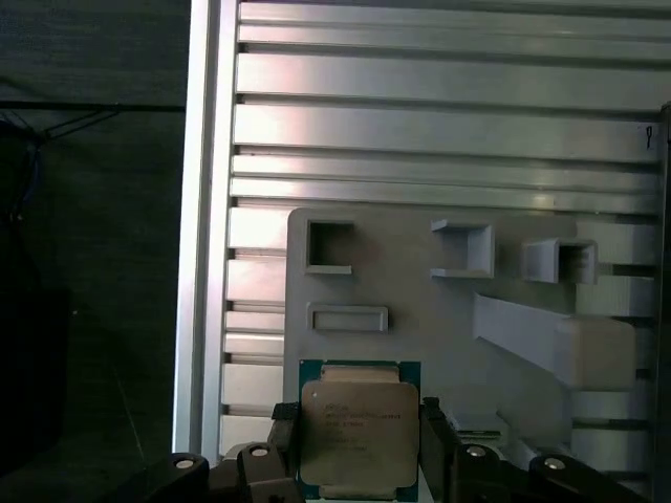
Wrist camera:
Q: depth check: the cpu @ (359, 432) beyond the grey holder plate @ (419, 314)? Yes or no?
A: No
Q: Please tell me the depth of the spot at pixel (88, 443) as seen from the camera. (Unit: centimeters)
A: 115.4
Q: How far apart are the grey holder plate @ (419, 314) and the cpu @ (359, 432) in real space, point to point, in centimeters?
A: 17.1
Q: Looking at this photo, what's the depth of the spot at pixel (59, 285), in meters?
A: 1.169
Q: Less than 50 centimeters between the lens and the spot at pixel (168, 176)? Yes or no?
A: No
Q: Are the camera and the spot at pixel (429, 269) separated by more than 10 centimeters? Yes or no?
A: Yes
